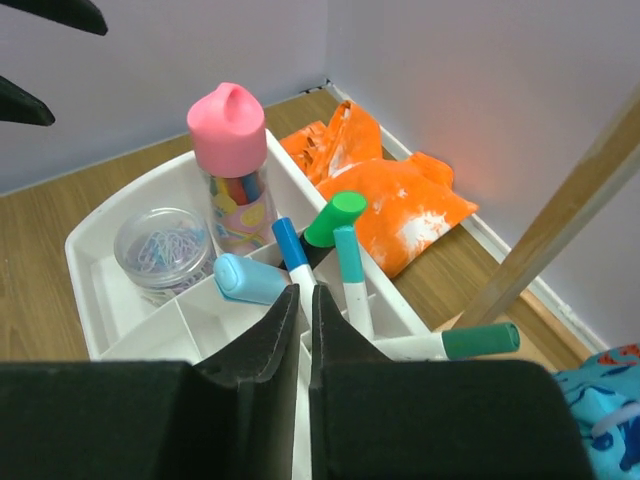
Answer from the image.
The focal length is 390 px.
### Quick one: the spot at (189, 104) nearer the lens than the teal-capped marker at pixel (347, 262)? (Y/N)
N

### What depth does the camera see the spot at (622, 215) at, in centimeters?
42.1

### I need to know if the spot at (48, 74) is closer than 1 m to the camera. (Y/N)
Y

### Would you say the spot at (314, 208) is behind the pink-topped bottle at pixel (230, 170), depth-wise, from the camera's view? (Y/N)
Y

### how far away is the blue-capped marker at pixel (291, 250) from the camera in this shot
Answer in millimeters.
218

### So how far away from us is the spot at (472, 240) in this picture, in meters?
0.577

